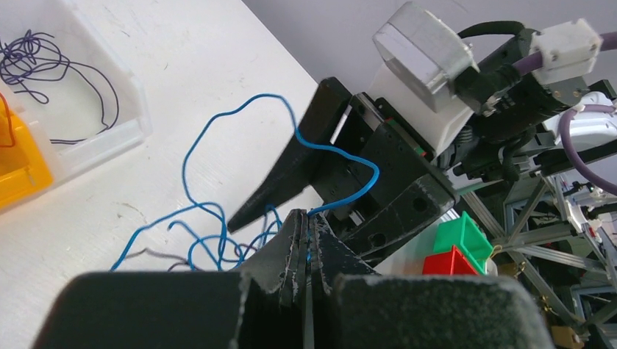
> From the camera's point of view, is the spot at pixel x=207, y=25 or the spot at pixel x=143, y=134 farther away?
Between the spot at pixel x=207, y=25 and the spot at pixel x=143, y=134, the one that lies farther from the camera is the spot at pixel x=207, y=25.
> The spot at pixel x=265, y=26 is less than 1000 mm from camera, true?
Yes
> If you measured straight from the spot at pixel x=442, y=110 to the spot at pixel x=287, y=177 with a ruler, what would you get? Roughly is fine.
Going straight from the spot at pixel x=442, y=110 to the spot at pixel x=287, y=177 covers 100 mm.
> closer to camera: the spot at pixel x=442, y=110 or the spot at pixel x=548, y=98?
Of the spot at pixel x=442, y=110 and the spot at pixel x=548, y=98, the camera is closer to the spot at pixel x=442, y=110.
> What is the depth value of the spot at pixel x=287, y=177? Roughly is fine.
The distance between the camera and the spot at pixel x=287, y=177 comes out to 205 mm.
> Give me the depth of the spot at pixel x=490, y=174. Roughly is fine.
Along the camera's viewing axis, the spot at pixel x=490, y=174 is 266 mm out.
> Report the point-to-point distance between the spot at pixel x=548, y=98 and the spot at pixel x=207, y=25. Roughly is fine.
The estimated distance from the spot at pixel x=207, y=25 to the spot at pixel x=548, y=98 is 555 mm.
